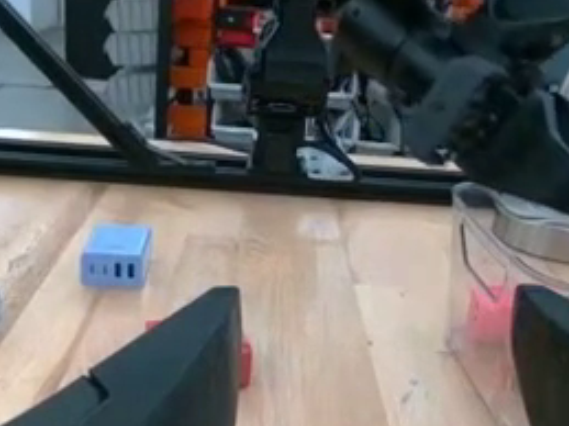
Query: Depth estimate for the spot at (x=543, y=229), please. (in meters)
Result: It's 0.642 meters away.
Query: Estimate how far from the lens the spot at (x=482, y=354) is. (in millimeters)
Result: It's 432 millimeters away.
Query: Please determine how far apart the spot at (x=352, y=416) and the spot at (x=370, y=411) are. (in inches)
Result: Close to 0.4 inches.
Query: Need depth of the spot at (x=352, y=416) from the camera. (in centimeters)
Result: 40.7 centimeters, roughly.
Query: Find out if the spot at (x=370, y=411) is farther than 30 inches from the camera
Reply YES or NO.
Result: NO
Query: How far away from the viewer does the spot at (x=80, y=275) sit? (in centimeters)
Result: 52.5 centimeters, roughly.
